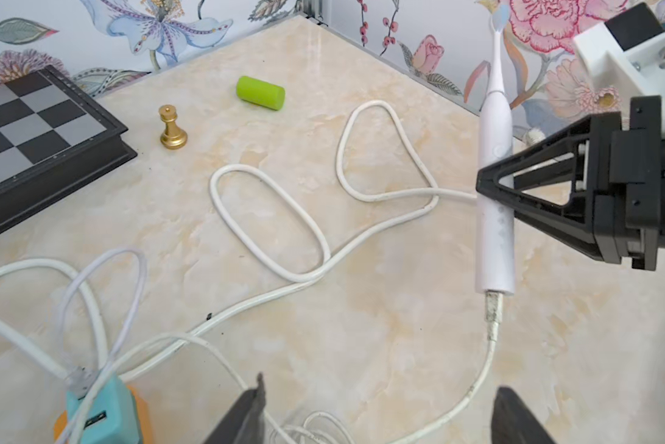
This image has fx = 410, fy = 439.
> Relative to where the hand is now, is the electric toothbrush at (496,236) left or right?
Right.
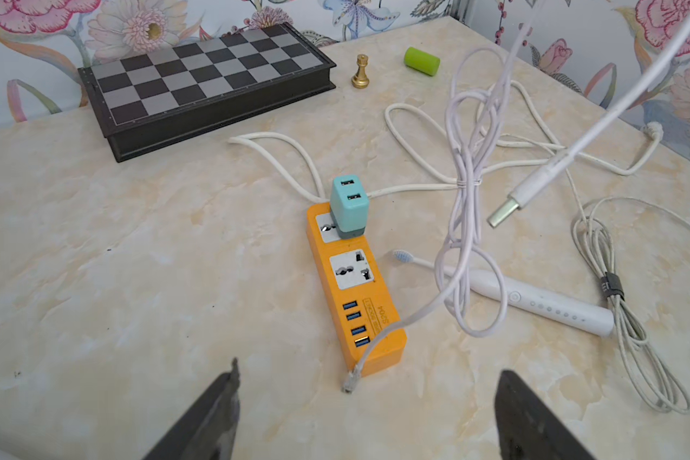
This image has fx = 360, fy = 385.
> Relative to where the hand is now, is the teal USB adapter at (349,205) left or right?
Left.
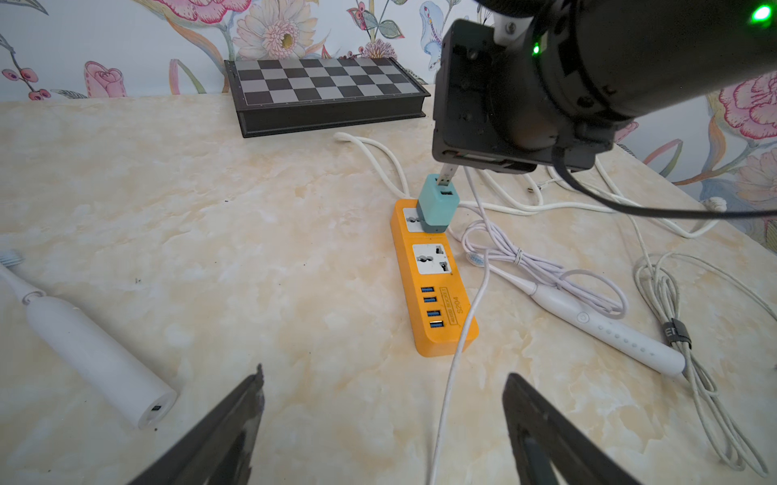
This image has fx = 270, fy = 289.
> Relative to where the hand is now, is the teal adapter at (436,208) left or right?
Right.
